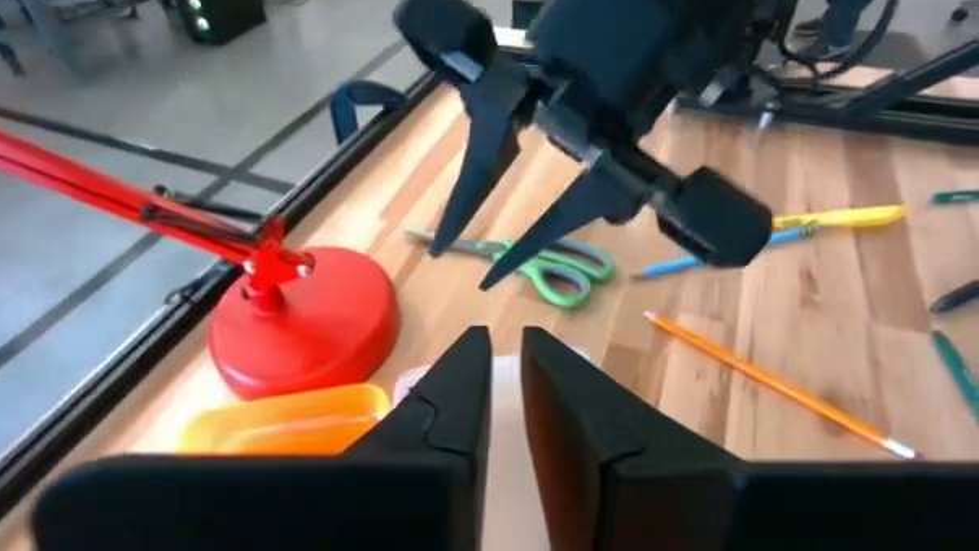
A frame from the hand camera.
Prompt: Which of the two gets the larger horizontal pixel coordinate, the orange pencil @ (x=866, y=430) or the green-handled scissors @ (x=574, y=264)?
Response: The orange pencil.

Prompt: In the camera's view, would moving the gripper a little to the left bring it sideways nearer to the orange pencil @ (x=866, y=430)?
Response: No.

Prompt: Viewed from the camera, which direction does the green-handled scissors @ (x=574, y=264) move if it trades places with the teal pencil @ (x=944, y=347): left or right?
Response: Right.

